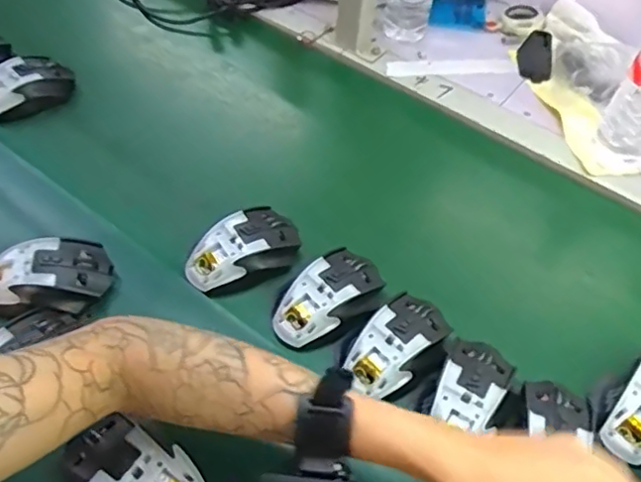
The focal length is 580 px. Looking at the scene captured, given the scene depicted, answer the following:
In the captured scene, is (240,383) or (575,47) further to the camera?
(575,47)

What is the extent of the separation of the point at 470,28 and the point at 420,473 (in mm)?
716

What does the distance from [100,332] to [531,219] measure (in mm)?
589

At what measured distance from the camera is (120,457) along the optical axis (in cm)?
43.3

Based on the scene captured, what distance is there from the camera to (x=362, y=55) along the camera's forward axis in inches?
31.97

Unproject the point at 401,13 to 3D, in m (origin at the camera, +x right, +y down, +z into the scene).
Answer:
(0.113, -0.317, 0.814)

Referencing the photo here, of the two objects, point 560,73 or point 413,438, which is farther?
point 560,73

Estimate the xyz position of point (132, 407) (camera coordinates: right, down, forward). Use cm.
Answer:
(-12.4, 10.9, 38.2)

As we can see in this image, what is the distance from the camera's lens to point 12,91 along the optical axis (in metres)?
0.705

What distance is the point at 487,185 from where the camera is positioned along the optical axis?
2.665ft

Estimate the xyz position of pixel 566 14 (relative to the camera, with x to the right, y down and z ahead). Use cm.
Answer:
(35.3, -32.6, 84.4)

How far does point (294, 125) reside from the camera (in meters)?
0.741

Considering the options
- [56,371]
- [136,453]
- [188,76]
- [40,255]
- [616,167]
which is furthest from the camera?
[188,76]

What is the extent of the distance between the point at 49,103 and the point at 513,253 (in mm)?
639

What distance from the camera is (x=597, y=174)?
0.703 meters

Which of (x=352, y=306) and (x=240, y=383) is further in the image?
(x=352, y=306)

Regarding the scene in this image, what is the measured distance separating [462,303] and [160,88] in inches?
19.91

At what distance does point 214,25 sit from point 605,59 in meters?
0.548

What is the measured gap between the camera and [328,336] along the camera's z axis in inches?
21.38

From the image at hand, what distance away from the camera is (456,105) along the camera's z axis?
77.0 centimetres

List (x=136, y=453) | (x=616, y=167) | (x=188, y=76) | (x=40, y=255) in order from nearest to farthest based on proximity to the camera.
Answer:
(x=136, y=453) → (x=40, y=255) → (x=616, y=167) → (x=188, y=76)

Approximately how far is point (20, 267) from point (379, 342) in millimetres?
333

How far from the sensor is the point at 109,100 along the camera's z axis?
72.7 cm
